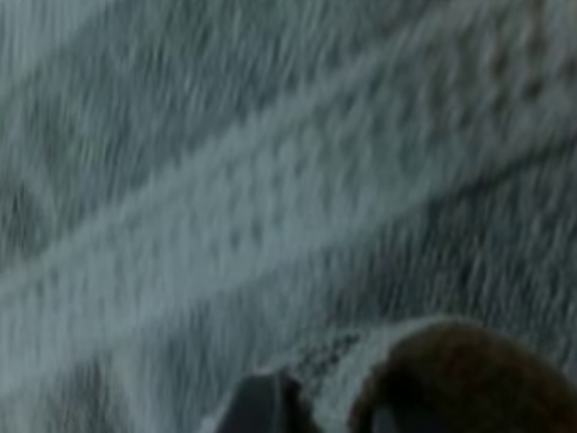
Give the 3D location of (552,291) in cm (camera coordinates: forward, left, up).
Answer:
(12.4, -3.1, -0.9)

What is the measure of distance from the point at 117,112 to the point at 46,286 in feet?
0.129

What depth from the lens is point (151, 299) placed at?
167 millimetres

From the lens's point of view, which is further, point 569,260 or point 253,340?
point 253,340

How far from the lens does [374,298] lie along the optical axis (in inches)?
5.53

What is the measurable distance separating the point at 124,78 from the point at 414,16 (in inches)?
2.09

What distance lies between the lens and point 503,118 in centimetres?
12.3

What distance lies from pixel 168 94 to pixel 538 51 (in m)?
0.059

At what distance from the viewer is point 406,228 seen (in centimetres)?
13.4

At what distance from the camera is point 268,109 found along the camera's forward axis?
143 millimetres

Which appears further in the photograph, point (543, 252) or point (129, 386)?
point (129, 386)

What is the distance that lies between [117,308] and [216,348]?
22 mm

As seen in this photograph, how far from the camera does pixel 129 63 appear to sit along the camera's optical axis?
0.158m

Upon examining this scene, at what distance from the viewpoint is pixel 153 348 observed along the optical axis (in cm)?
16.9

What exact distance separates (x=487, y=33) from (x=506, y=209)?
0.070 feet

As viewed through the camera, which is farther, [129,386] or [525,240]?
[129,386]

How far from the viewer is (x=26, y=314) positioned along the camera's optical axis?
19.0 centimetres

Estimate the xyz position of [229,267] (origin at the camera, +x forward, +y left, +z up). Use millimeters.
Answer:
(155, 9, -8)

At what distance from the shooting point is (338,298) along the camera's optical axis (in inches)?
5.67

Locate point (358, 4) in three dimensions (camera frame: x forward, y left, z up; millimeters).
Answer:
(130, -9, 27)
